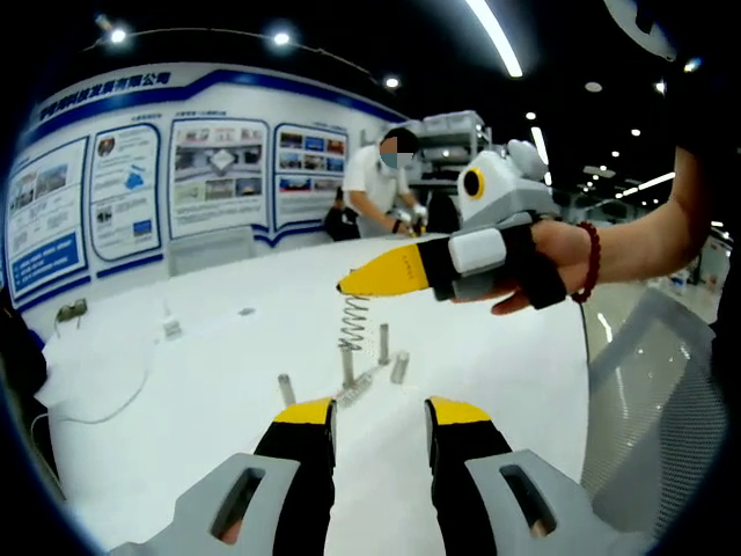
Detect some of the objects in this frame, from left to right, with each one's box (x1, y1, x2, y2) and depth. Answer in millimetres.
1. blue white wall poster: [168, 119, 269, 237], 1634 mm
2. gray mesh chair: [168, 226, 256, 277], 845 mm
3. blue white wall poster: [274, 125, 347, 228], 2310 mm
4. silver metal cylinder: [278, 374, 296, 408], 201 mm
5. metal spring: [336, 372, 373, 409], 254 mm
6. silver metal cylinder: [340, 346, 355, 389], 270 mm
7. silver metal cylinder: [379, 323, 390, 365], 314 mm
8. silver metal cylinder: [390, 351, 410, 385], 293 mm
9. gray metal shelf: [417, 131, 490, 148], 2141 mm

